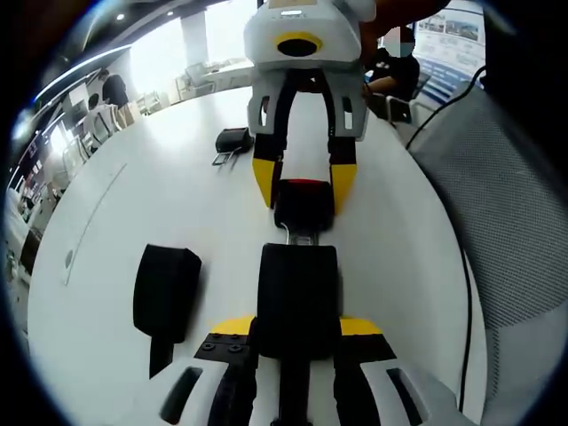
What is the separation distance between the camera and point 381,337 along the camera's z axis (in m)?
0.07

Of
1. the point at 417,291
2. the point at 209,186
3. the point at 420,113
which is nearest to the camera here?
the point at 417,291

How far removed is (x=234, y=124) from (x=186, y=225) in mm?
233

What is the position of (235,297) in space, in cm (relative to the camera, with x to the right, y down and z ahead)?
(-4.4, 5.4, 13.2)

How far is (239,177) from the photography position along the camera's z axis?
209 mm

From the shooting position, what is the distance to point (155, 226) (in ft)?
0.56

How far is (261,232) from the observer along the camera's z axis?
0.17 metres

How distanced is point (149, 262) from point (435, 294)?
0.24m

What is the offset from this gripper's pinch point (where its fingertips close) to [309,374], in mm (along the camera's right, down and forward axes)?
(7, 35, -23)

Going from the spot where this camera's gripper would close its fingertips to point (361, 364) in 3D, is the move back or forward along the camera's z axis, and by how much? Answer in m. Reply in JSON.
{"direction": "back", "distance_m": 0.059}

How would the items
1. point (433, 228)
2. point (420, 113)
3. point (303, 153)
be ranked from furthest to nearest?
point (420, 113), point (303, 153), point (433, 228)

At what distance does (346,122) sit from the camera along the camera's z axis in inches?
5.29

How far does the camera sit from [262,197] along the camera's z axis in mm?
189

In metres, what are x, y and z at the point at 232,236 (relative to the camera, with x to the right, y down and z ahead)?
(-0.055, 0.008, 0.163)

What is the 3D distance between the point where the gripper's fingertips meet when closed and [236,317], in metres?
0.05

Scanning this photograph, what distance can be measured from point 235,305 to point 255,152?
0.13 m

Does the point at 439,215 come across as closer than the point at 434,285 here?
No

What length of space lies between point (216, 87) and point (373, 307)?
2.48m

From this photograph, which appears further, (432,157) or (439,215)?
(432,157)

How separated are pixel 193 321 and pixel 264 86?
0.20 m

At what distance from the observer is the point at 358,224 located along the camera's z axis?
169 mm

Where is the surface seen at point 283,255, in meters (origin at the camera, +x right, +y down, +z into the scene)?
(-0.006, 0.017, 0.116)

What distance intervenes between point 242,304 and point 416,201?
0.21 m

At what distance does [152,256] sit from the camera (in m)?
0.12

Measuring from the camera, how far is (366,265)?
14.6 cm

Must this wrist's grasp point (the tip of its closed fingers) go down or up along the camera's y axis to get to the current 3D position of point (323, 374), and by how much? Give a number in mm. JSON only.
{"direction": "down", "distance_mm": 42}

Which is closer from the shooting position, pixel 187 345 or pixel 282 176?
pixel 187 345
